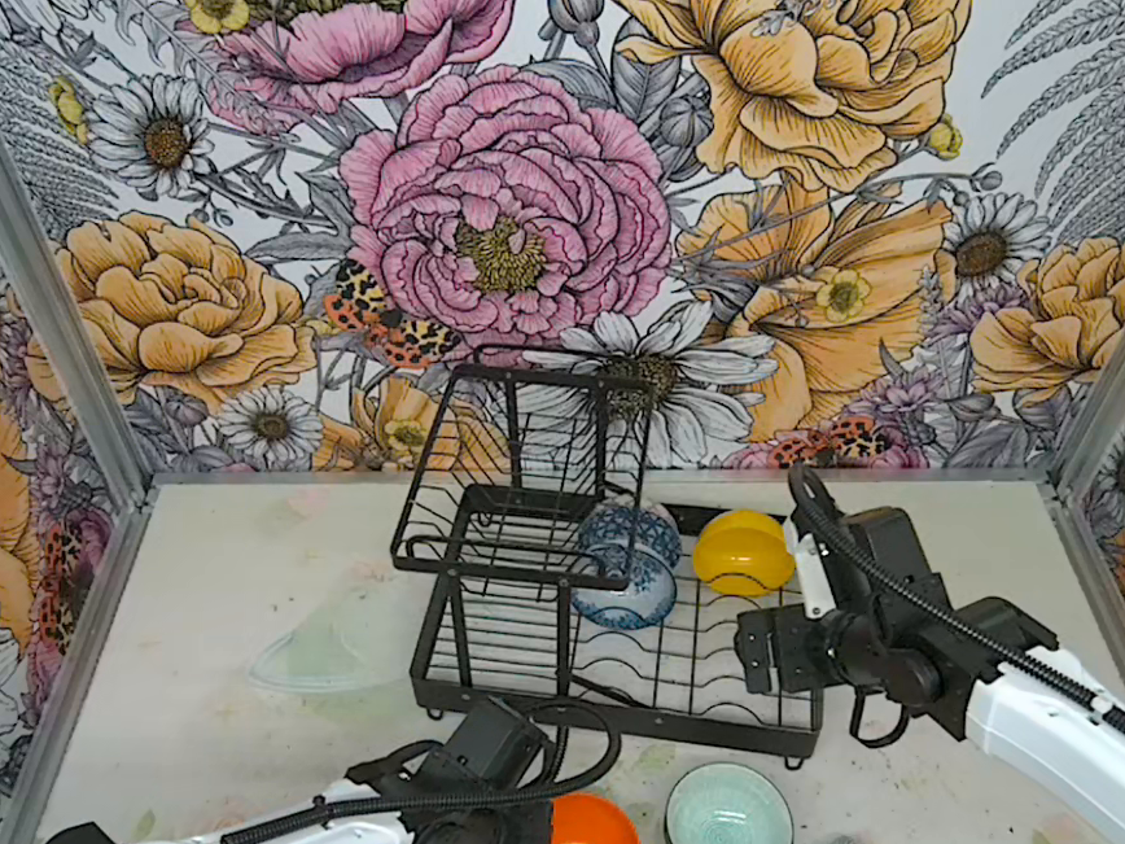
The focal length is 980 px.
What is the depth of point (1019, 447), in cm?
126.6
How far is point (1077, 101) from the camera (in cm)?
92.6
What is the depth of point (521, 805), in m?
0.811
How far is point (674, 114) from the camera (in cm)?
93.4
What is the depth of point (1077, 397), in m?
1.197
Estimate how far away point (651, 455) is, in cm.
126.9
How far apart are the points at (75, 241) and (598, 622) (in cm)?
67.8
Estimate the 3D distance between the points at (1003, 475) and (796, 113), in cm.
58.4
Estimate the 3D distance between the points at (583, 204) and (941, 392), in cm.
50.0
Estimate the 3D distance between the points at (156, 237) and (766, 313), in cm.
65.6
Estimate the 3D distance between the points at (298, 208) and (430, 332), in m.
0.194
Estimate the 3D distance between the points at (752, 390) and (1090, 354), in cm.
39.1
